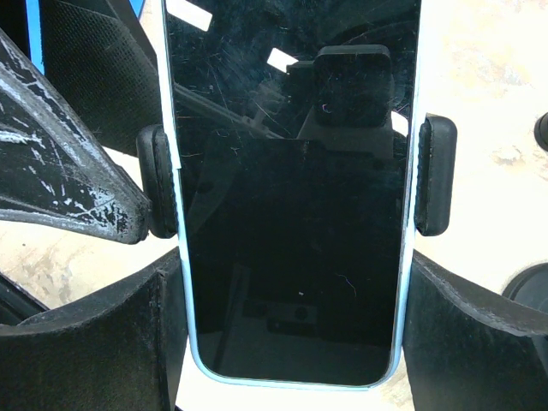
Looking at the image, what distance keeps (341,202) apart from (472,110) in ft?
0.991

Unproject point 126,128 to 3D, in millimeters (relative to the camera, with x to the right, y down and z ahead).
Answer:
(-59, -31, 153)

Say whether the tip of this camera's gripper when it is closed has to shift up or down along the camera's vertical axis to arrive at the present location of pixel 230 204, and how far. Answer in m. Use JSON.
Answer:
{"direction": "up", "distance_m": 0.018}

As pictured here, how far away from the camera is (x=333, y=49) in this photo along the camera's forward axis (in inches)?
3.97

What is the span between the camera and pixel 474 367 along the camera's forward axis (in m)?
0.079

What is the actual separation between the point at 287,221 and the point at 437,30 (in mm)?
344

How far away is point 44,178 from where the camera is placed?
9.7 cm

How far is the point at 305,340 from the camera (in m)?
0.127

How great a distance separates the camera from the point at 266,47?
10.4 cm

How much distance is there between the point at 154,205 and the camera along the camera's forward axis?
0.119 metres

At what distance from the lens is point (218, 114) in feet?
0.363

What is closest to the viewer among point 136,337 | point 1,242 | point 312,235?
point 136,337

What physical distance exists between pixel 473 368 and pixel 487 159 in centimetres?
31.2

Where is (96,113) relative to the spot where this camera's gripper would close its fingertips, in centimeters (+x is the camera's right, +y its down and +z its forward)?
(-7.9, -5.4, 0.4)

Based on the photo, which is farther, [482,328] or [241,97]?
[241,97]

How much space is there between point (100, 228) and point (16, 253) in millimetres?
339

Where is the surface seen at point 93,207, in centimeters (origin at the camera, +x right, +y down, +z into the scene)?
(-4.6, 0.1, 9.9)

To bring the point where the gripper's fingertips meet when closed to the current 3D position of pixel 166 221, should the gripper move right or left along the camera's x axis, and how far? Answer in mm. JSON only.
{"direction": "left", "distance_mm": 43}

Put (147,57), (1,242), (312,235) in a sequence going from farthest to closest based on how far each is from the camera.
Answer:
(1,242) > (147,57) > (312,235)

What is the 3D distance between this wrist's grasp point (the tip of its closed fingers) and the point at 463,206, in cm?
24.7

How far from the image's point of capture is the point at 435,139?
0.102 meters

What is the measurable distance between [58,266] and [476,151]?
411 mm

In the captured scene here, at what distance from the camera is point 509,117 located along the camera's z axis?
1.115 ft

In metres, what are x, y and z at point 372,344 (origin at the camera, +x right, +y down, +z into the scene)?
(0.034, 0.048, 0.124)

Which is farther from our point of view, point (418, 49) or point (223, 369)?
point (223, 369)

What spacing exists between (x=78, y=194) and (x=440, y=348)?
10.4 centimetres

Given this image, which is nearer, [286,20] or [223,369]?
[286,20]
